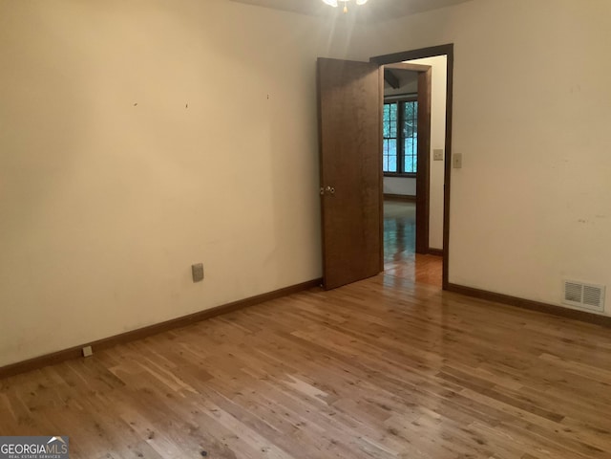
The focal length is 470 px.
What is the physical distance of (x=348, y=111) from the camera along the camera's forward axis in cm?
419

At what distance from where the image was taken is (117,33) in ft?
9.82

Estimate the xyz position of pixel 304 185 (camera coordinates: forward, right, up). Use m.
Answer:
(4.21, -0.01, 0.39)

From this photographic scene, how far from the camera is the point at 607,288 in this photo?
10.7ft

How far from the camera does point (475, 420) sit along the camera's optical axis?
224 centimetres

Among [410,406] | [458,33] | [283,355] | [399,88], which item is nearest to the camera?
[410,406]

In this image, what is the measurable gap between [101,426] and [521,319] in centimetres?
284

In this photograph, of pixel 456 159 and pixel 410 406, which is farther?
pixel 456 159

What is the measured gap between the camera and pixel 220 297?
375 centimetres

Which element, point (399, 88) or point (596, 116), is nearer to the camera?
point (596, 116)

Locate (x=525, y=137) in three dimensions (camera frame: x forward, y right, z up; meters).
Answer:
(3.52, 1.64, 0.69)

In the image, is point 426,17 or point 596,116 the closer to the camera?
point 596,116

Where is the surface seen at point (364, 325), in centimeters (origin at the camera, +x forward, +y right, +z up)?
(344, 43, -70)

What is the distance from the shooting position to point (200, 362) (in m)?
2.95

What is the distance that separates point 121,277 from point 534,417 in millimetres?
2572

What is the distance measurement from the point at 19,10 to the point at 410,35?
115 inches

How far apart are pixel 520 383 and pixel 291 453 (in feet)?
4.39

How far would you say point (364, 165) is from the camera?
441 centimetres

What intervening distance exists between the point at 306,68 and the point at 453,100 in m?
1.26

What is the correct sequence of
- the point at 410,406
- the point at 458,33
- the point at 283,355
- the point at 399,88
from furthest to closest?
the point at 399,88, the point at 458,33, the point at 283,355, the point at 410,406

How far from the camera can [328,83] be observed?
4008 millimetres

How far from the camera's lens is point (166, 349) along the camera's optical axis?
3154mm

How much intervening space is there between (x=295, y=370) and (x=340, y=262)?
1.66 m
